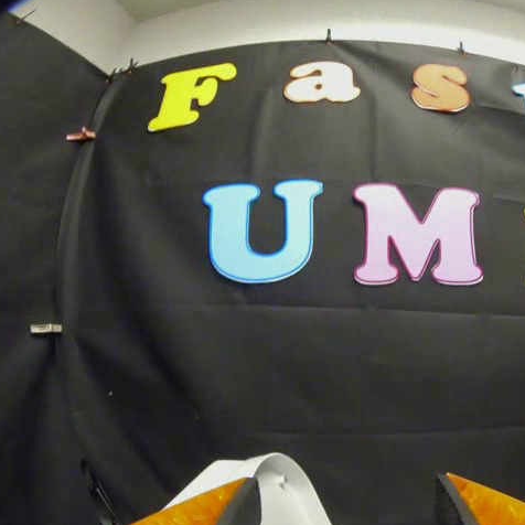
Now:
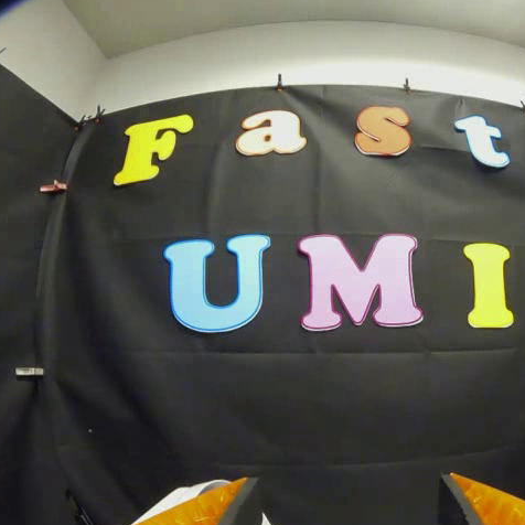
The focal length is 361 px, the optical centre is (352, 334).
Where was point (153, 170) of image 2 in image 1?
[193, 115]
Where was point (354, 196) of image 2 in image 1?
[412, 148]
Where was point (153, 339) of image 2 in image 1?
[188, 290]
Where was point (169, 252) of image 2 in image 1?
[209, 196]
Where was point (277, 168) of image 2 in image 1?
[329, 116]
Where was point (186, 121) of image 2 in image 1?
[229, 69]
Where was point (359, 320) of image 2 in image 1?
[416, 275]
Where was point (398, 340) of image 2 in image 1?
[456, 300]
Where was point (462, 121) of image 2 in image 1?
[520, 86]
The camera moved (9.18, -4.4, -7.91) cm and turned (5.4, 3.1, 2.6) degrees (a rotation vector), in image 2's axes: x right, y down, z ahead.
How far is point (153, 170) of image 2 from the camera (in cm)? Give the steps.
Match in image 1: (193, 115)
Lens distortion: too large to triangulate
Estimated depth ~ 97.7 cm
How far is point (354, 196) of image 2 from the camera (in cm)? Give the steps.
Match in image 1: (412, 148)
Lens distortion: too large to triangulate
Estimated depth ~ 105.7 cm
